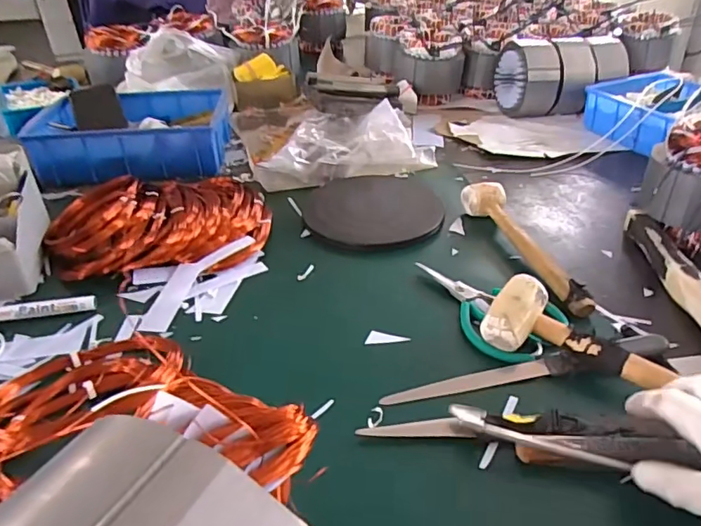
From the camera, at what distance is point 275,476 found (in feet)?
0.780

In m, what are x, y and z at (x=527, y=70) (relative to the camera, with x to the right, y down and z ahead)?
(0.362, -0.393, 1.071)

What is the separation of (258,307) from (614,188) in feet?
2.051

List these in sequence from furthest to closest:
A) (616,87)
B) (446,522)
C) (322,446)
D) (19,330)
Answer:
(616,87), (19,330), (322,446), (446,522)

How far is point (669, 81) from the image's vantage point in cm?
107.3

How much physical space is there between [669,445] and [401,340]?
0.818 ft

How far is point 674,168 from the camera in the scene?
2.186 feet

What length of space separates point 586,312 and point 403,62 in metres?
0.825

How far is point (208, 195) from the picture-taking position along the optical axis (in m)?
0.746

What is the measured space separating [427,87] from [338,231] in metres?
0.614

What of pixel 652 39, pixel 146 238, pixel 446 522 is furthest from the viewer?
pixel 652 39

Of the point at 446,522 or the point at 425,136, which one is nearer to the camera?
the point at 446,522

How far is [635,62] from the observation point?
1.355 m

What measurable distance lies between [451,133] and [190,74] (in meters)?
0.547

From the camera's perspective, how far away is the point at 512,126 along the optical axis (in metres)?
1.105

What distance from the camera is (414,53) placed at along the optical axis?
45.25 inches

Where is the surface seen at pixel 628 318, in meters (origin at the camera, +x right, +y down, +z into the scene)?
(0.300, 0.060, 0.559)

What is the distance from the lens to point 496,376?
0.495 metres

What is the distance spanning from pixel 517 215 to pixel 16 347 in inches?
24.91

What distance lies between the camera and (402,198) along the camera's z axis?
0.797 metres

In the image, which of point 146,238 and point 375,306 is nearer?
point 375,306

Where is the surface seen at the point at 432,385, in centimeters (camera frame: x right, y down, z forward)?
(7.6, 11.4, 49.0)

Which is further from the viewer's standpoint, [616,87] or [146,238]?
[616,87]
